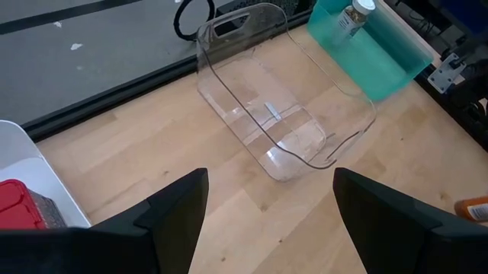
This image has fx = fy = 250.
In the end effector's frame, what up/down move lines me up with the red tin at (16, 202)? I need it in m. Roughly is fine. down: 0.07 meters
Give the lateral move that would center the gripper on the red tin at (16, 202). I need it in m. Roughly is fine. left: 0.21 meters
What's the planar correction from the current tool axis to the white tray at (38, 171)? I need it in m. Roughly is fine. left: 0.27 meters / down: 0.08 meters
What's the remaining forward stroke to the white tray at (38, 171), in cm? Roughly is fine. 17 centimeters
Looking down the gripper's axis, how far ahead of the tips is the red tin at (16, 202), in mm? 84 millimeters
